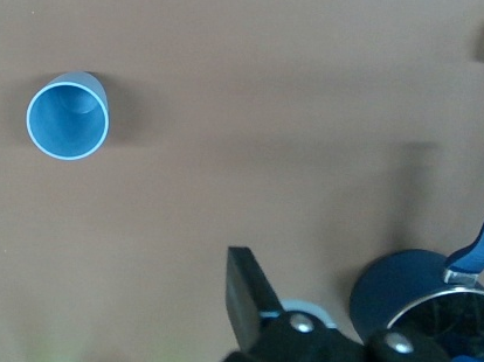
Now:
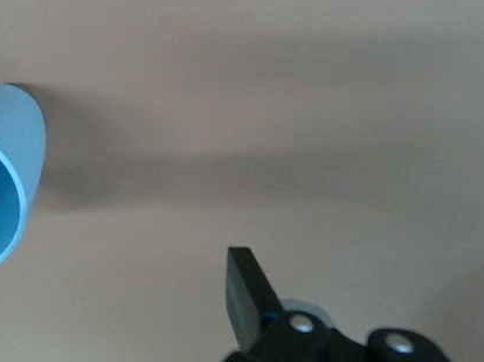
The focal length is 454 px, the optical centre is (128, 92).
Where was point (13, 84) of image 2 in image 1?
[89, 72]
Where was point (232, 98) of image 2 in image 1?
[208, 84]
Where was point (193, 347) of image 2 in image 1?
[183, 236]
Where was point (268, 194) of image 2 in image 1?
[228, 140]
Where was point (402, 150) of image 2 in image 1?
[303, 117]
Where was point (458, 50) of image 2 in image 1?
[330, 62]
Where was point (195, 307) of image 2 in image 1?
[185, 210]
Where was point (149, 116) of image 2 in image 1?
[162, 93]
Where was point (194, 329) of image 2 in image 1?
[184, 224]
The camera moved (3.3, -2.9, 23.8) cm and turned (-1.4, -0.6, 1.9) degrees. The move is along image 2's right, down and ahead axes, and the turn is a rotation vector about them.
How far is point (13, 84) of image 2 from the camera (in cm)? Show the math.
Same point in image 1: (89, 72)
Lens distortion: small
Corrected for the turn = (89, 72) rotated by (1.4, 0.6, -1.9) degrees = (93, 62)
Disparity in x = 93 − 13 = 80 px
Pixels from centre = 93 − 128 = -35 px
Depth = (focal length × move right − pixels from centre × move ahead) / disparity = (454 × 3.3 − (-35) × 23.8) / 80 = (1498.2 − (-833)) / 80 = 2331.2 / 80 = 29.1 cm
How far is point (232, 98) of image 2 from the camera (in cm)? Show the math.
Same point in image 1: (208, 84)
Lens distortion: small
Corrected for the turn = (208, 84) rotated by (1.4, 0.6, -1.9) degrees = (212, 70)
Disparity in y = 70 − 98 = -28 px
Pixels from centre = 70 − 92 = -22 px
Depth = (focal length × move down − pixels from centre × move ahead) / disparity = (454 × (-2.9) − (-22) × 23.8) / (-28) = (-1316.6 − (-523.6)) / (-28) = -793 / (-28) = 28.3 cm
